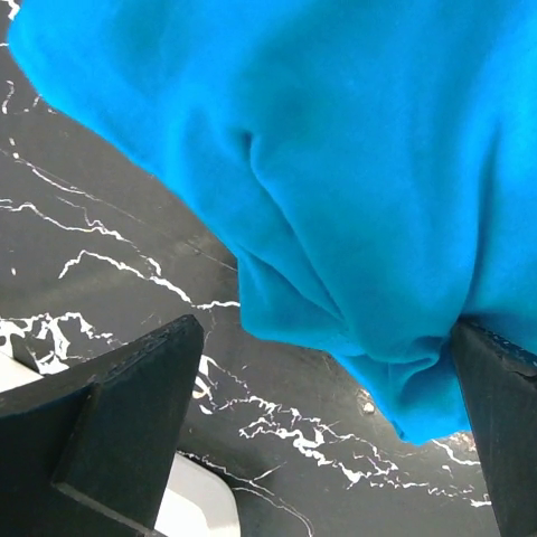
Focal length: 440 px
| L/R of the teal-blue soft cloth t-shirt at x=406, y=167 w.r.t. gripper | Right |
| the teal-blue soft cloth t-shirt forward offset from the jaw tips along the approach axis | 0.7 centimeters |
